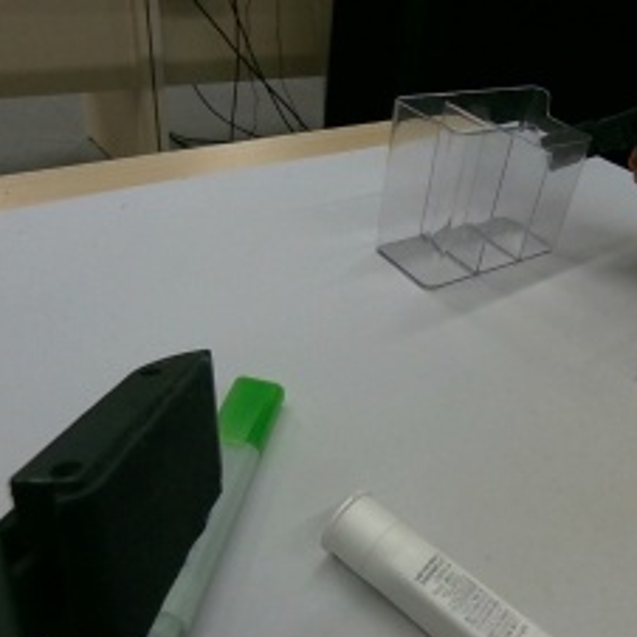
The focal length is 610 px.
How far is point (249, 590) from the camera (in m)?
0.213
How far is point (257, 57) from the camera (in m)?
1.725
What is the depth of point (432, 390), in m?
0.311
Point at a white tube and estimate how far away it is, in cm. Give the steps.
Pixel: (443, 584)
Endpoints: (421, 626), (464, 570)
Size in pixels = √((464 − 421)² + (626 − 570)²) = 71 px
Real size ≈ 2.3 cm
Depth = focal length × real size ÷ size in pixels = 610 × 2.3 ÷ 71 = 19.8 cm
